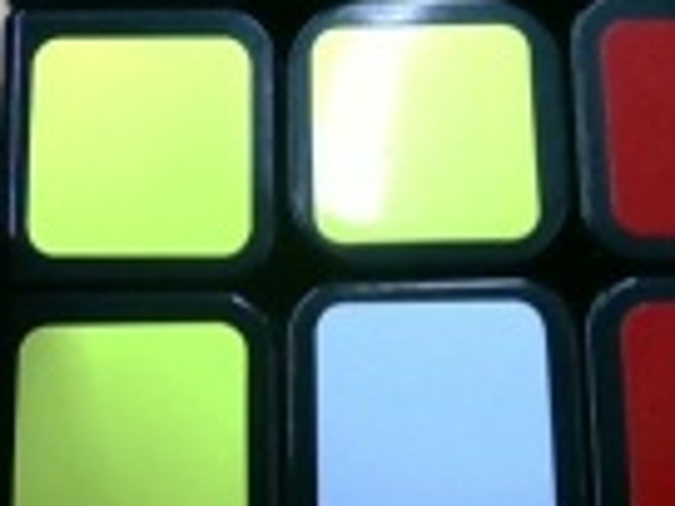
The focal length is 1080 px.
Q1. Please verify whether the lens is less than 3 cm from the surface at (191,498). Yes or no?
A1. no

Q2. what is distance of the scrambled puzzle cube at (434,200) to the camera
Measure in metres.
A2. Somewhere near 0.086 m.

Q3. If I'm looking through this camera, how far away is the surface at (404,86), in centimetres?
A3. 8.7 cm.

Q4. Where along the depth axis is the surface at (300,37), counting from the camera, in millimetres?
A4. Somewhere near 87 mm.

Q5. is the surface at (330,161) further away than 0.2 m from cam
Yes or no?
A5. no

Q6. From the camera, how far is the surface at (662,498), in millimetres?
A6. I'd estimate 83 mm.

